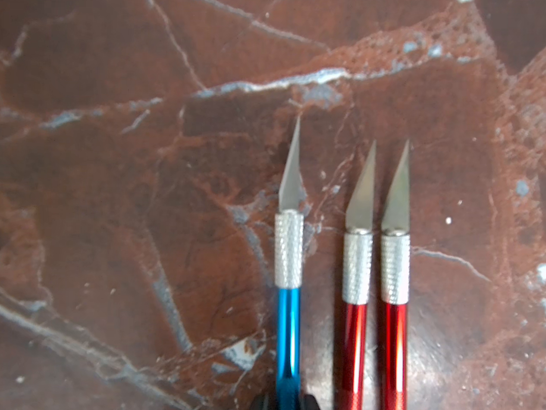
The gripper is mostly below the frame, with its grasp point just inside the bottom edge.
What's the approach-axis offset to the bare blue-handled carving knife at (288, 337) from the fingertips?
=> 0.6 cm ahead.
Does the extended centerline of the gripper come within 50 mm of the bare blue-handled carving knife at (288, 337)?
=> yes
